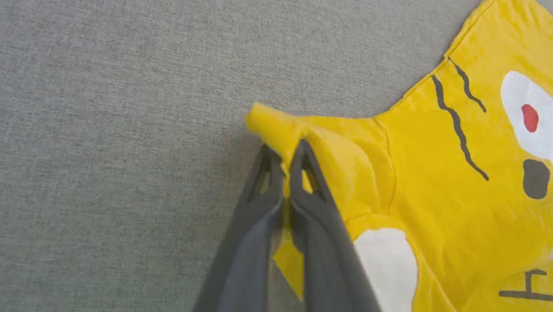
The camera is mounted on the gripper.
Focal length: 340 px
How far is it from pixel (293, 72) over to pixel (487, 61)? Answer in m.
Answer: Best guess: 0.183 m.
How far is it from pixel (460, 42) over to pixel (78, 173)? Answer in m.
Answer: Best guess: 0.283 m.
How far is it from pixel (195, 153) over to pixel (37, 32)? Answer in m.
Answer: Best guess: 0.097 m.
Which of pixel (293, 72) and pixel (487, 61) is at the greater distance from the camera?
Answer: Pixel (487, 61) is further away.
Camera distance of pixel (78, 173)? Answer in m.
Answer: It's 0.149 m away.
